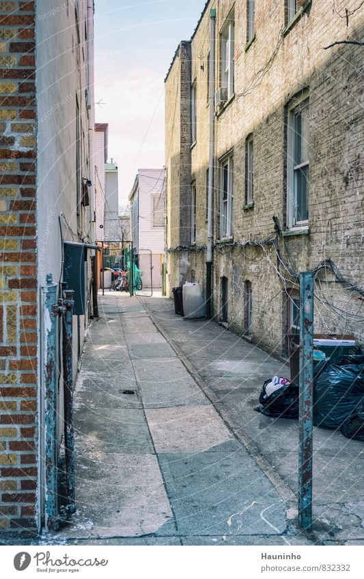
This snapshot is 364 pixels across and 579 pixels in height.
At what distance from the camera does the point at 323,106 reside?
24.7ft

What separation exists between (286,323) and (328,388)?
384 cm

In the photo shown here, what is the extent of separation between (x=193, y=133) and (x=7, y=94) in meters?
17.4

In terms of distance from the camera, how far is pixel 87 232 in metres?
12.3

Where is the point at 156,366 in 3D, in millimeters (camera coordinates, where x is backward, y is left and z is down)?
(-9203, 431, 1315)

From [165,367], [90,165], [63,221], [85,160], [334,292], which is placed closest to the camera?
[63,221]

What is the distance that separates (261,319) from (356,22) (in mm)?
5750

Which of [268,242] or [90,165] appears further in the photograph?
[90,165]

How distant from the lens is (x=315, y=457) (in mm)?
4914

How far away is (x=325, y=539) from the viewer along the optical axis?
11.3 feet

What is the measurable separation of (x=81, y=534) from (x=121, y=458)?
1449mm

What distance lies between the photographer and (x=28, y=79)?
3.41 metres

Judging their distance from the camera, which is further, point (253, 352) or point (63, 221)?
point (253, 352)

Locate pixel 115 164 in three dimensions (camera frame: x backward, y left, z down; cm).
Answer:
(-4150, 514, -966)

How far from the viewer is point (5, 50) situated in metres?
3.40

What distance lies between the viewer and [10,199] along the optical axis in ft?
11.3

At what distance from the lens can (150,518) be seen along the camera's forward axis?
3717mm

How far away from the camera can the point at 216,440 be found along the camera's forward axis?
5.40 m

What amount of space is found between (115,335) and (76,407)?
6442 mm

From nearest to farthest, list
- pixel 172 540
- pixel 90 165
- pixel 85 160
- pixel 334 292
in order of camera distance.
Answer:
pixel 172 540 < pixel 334 292 < pixel 85 160 < pixel 90 165

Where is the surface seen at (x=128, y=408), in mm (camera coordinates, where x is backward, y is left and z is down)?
(-6660, 665, 1466)

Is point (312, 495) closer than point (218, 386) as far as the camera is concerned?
Yes

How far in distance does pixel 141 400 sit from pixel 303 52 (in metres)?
5.79
